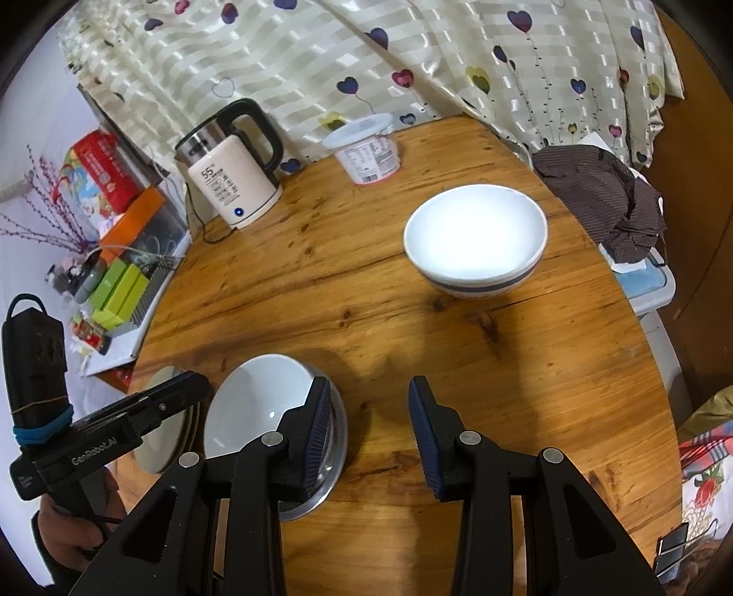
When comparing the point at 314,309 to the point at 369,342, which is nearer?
the point at 369,342

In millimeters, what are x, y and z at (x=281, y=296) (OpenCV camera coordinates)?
(-105, -18, 339)

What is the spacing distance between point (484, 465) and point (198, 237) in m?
0.818

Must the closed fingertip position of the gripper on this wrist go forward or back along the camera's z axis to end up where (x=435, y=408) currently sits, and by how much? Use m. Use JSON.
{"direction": "back", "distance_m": 0.033}

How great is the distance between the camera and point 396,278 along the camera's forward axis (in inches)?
10.93

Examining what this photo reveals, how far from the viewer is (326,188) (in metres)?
0.473

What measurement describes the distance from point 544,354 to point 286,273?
1.025 feet

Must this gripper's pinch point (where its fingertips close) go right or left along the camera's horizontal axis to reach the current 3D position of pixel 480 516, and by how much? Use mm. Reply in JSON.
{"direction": "right", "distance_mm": 25}

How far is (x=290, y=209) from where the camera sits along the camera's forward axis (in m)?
0.482

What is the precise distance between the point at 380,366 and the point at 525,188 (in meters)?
0.270

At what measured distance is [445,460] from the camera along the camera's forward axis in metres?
0.072

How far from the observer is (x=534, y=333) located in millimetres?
189

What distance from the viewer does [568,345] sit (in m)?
0.171

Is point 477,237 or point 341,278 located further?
point 341,278

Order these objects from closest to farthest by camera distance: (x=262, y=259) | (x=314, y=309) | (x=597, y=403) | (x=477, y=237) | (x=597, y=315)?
(x=597, y=403) → (x=597, y=315) → (x=477, y=237) → (x=314, y=309) → (x=262, y=259)

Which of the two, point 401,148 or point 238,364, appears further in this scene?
point 401,148

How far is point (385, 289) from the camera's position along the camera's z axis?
0.276m

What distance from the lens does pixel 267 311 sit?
0.333 m

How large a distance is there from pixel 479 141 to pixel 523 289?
32.0cm

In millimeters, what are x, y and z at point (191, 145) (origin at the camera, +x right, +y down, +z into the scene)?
(-329, -312, 388)

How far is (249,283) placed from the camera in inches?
15.43

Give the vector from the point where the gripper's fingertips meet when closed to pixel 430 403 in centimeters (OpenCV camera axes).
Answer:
(2.3, -0.2, -2.9)

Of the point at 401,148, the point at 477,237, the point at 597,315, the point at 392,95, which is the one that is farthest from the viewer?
the point at 392,95

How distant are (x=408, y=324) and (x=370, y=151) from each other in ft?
0.890

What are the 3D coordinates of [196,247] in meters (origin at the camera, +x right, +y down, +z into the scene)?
(-0.438, -0.165, 0.620)

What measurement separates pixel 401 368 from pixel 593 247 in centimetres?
21.7

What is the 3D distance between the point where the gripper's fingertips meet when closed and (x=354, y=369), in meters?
0.111
